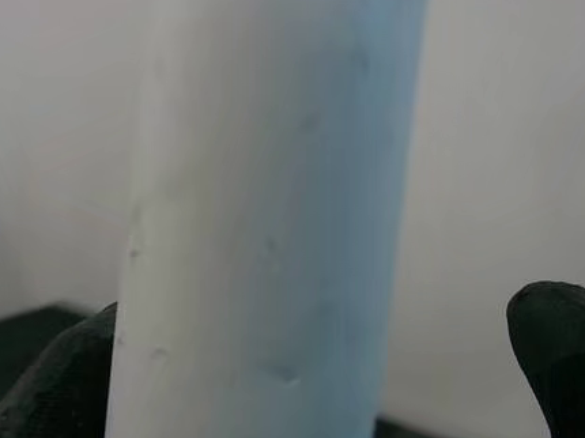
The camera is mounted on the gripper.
Input: How far does the camera sit from the leg seen at 261,272?
[A] 8.0 centimetres
[B] 5.4 centimetres
Output: [B] 5.4 centimetres
Input: What's the distance to the spot at 196,264 from the camera position?
[A] 5.6 centimetres
[B] 13.3 centimetres
[C] 8.6 centimetres
[D] 20.5 centimetres
Output: [A] 5.6 centimetres
Input: Give me the range from the camera to the spot at 578,434.
[A] 7.2 centimetres
[B] 34.4 centimetres
[C] 3.3 centimetres
[D] 15.7 centimetres
Output: [A] 7.2 centimetres
Input: depth from camera for the spot at 25,411
[A] 4.4 centimetres
[B] 6.3 centimetres
Output: [B] 6.3 centimetres
Input: I'd like the distance from the camera to the spot at 393,136.
[A] 10.1 centimetres
[B] 6.1 centimetres
Output: [B] 6.1 centimetres
